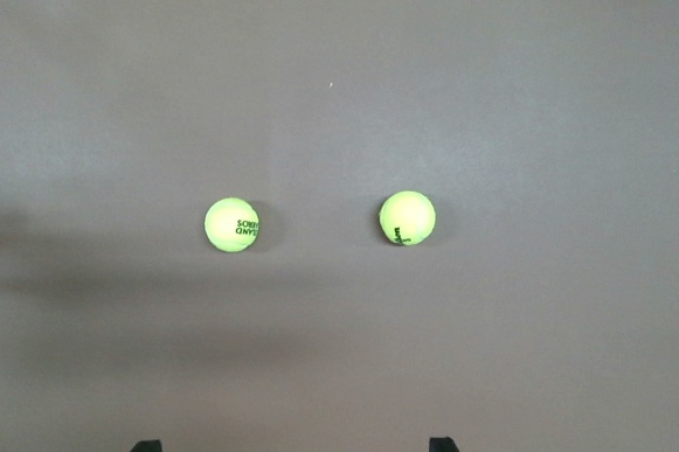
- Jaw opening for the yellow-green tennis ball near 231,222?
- I'd say 6.5 cm.
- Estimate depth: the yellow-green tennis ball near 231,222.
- Roughly 54.2 cm.
